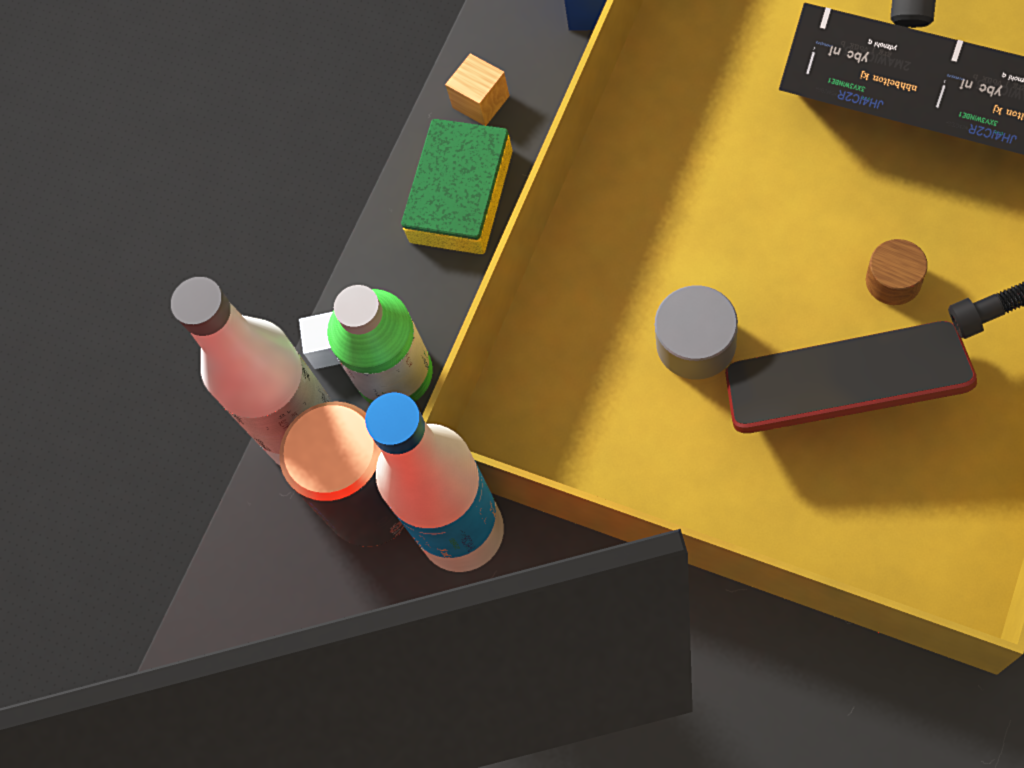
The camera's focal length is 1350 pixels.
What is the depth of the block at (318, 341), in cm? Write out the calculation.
Physical size ~ 3.8 cm
Opposite edges: (314, 316), (322, 366)
Apparent size = sqrt((322 - 314)**2 + (366 - 316)**2) = 51 px
Distance from the camera = focal length * physical size / apparent size = 1350 * 3.8 / 51 = 100.6 cm
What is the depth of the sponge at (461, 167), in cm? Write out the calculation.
Physical size ~ 9.9 cm
Opposite edges: (440, 247), (473, 124)
Apparent size = sqrt((473 - 440)**2 + (247 - 124)**2) = 127 px
Distance from the camera = focal length * physical size / apparent size = 1350 * 9.9 / 127 = 105.2 cm
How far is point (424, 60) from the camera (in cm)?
211.0
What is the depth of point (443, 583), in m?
0.932
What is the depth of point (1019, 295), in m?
0.889
